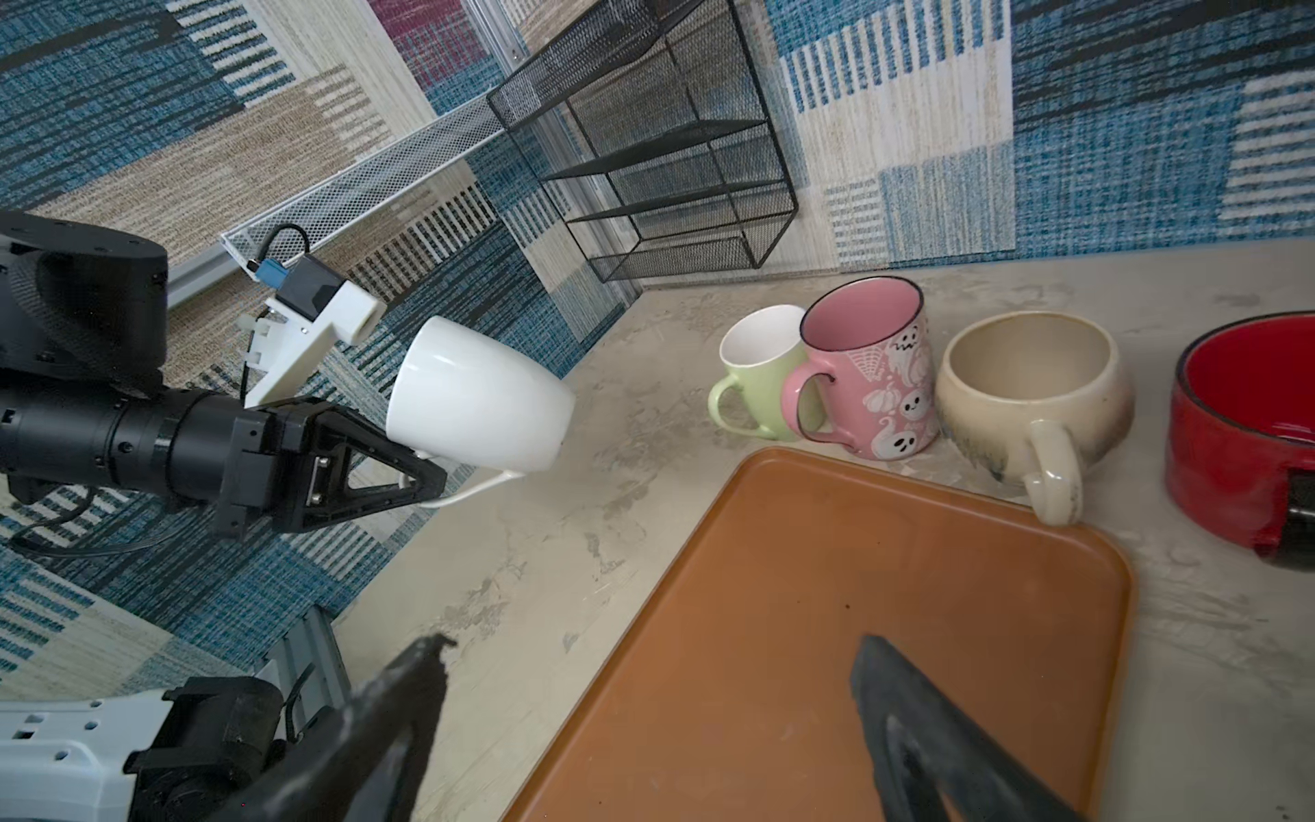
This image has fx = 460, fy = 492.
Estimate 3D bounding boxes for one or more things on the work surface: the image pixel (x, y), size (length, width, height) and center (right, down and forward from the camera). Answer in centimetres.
1. beige mug: [1019, 334]; [12.0, 9.3, 8.8]; [23.7, 1.2, 30.4] cm

